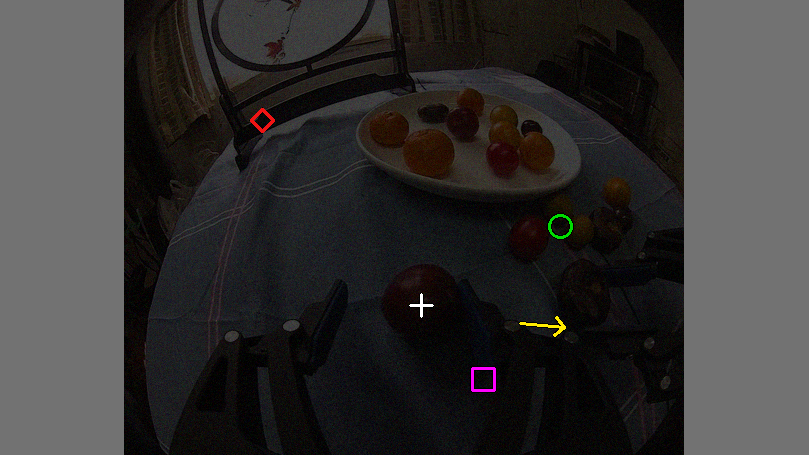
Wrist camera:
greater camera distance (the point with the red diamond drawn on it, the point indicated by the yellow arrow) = point with the red diamond drawn on it
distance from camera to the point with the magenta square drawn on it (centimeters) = 8.9
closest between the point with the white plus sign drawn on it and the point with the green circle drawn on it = point with the white plus sign drawn on it
